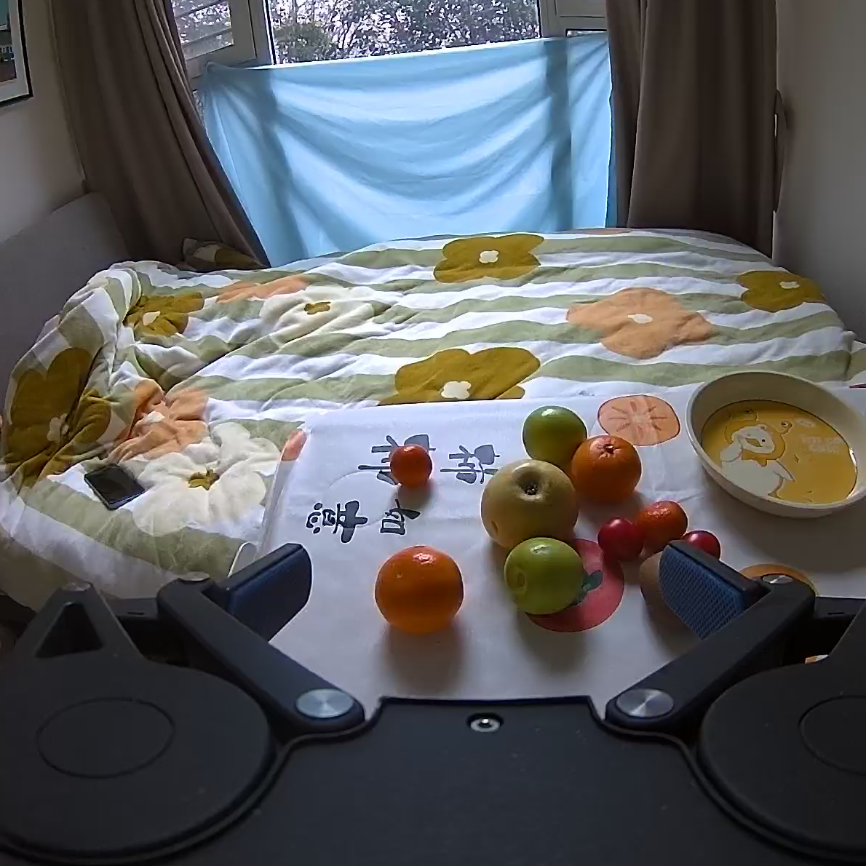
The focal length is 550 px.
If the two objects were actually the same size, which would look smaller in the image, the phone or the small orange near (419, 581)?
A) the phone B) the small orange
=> A) the phone
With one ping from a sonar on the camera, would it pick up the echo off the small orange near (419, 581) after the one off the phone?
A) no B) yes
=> A) no
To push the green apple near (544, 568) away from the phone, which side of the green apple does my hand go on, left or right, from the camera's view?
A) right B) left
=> B) left
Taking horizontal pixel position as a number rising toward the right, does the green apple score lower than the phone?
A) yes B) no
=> B) no
